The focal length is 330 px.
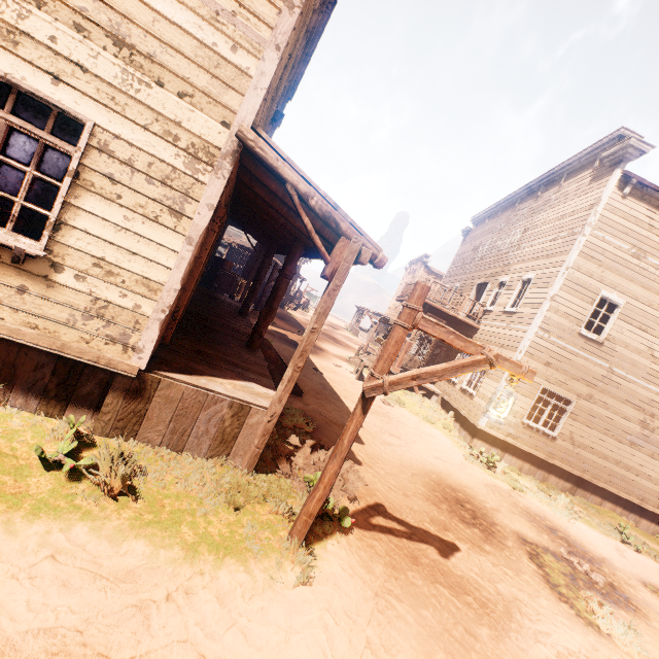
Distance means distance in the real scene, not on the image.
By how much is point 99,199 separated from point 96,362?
184 centimetres

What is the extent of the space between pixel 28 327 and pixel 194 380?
1848mm

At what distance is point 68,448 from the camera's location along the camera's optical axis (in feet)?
11.4

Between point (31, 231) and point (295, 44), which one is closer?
point (31, 231)

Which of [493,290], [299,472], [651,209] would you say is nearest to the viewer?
[299,472]

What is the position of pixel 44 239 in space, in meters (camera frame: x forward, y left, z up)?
(3.48, 3.01, 0.95)

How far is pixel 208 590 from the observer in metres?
2.91

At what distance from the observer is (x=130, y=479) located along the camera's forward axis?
3701 millimetres

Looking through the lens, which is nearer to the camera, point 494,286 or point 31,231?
point 31,231

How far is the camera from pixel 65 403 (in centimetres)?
403

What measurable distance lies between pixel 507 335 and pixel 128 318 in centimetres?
1354

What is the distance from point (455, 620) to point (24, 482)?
492 cm

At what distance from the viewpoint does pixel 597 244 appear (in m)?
11.7

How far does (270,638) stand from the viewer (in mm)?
2770

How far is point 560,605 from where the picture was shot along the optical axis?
5.29 meters

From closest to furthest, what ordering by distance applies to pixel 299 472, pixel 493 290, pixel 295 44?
pixel 299 472 < pixel 295 44 < pixel 493 290

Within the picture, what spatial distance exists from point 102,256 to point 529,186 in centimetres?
2008

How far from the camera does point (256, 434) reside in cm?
470

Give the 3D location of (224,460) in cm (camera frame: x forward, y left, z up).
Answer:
(470, 149, -187)

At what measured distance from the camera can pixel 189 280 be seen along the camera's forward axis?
5.09 metres

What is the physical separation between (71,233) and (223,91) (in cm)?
229

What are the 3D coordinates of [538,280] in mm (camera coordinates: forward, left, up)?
(13102, -8291, 1945)

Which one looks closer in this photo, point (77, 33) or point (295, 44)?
point (77, 33)
